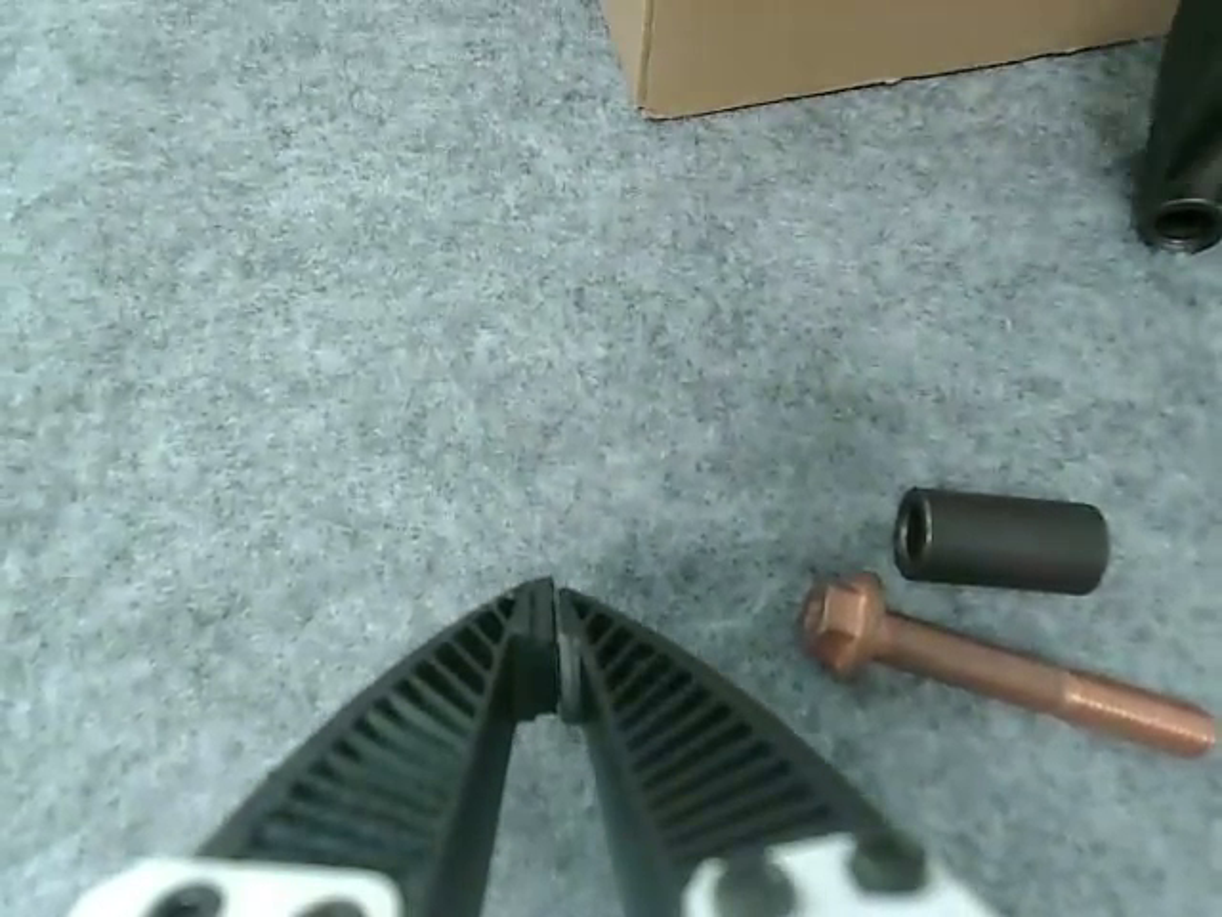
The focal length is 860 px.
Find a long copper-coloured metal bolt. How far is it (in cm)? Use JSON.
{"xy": [850, 629], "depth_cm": 15.1}
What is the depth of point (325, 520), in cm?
17.0
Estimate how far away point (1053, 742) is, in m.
0.159
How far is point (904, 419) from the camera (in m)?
0.184
